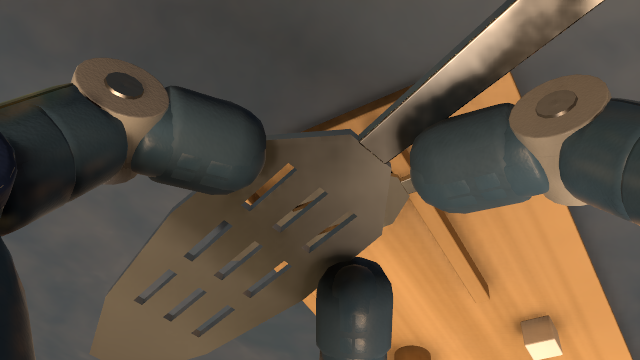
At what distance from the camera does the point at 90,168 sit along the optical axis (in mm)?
90

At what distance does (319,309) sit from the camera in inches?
5.33

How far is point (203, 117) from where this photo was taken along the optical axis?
105 mm

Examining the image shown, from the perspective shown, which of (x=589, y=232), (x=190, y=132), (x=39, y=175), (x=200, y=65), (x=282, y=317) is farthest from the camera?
(x=282, y=317)

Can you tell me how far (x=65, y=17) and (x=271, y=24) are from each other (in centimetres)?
8.5

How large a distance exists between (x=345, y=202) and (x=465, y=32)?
0.126m

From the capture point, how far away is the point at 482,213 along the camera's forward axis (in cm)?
27.5

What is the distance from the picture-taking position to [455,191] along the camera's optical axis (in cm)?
10.5

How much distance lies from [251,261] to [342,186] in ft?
0.103

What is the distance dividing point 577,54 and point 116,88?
18.9 centimetres

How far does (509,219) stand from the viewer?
10.87 inches

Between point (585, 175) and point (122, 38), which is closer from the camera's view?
point (585, 175)

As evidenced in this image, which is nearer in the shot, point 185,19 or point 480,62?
point 480,62

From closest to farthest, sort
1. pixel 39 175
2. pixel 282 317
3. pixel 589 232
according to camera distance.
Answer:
1. pixel 39 175
2. pixel 589 232
3. pixel 282 317

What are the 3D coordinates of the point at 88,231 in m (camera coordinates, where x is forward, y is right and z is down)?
(0.324, -0.128, 0.028)

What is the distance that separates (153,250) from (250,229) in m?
0.025

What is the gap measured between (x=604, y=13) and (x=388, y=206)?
114mm

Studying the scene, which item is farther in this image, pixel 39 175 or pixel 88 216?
pixel 88 216

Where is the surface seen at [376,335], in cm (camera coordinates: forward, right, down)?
(13.3, 1.3, 3.5)

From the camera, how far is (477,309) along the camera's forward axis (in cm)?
32.2

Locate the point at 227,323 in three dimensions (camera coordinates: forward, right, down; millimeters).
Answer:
(154, -24, 38)

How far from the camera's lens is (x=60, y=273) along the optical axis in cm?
35.2

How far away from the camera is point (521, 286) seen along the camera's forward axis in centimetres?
30.6
